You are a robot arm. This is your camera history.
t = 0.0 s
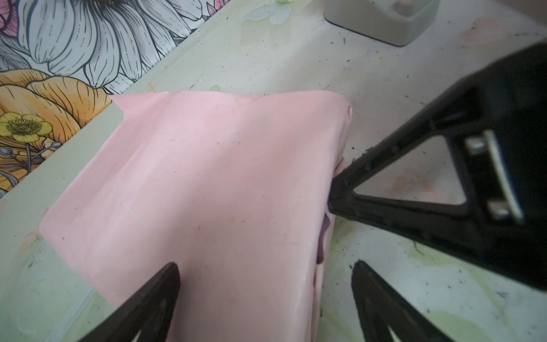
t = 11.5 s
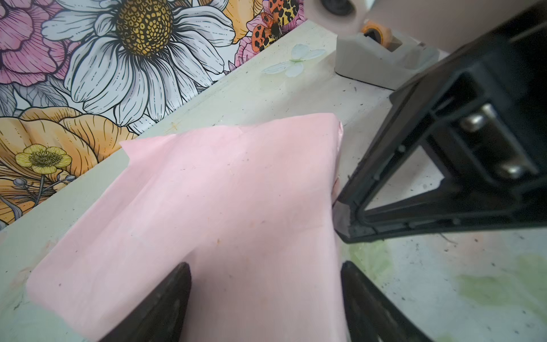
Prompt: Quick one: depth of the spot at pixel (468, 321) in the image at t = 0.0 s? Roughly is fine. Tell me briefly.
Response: That's 114 millimeters.

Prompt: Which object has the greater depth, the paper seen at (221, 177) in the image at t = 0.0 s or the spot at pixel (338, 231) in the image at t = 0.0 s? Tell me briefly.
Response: It would be the spot at pixel (338, 231) in the image at t = 0.0 s.

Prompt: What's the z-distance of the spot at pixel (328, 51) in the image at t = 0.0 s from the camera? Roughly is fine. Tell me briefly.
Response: Around 235 millimeters.

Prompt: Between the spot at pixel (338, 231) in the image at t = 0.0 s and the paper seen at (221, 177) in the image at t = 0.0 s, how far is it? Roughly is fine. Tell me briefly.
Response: 103 millimeters or so.

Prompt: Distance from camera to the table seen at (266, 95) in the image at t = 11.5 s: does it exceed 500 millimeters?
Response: nope

